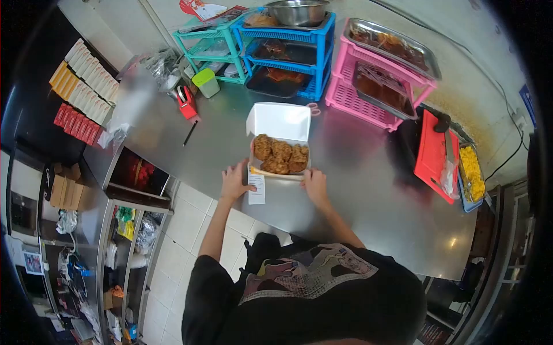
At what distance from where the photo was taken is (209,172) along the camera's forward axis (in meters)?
1.12

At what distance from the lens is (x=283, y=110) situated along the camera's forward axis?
52.3cm

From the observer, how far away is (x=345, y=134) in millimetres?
654

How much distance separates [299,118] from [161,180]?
155.7 cm

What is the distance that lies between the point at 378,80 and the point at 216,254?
680 millimetres

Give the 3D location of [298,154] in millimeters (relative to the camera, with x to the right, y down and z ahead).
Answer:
(85, -60, 532)

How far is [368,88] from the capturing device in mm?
418

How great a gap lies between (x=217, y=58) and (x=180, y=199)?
1.25 meters

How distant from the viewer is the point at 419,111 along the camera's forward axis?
0.54m

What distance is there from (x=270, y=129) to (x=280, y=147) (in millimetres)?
69

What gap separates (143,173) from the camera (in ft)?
3.90

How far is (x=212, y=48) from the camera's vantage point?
25.36 inches

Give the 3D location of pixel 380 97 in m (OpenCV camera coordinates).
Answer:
(0.321, -0.223, 0.410)

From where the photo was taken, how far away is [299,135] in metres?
0.55

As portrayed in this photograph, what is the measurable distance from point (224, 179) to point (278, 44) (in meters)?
0.57

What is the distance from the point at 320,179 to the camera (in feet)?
1.53

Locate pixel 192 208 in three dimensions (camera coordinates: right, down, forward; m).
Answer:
(-0.686, 0.308, 1.453)

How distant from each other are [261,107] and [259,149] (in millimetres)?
137
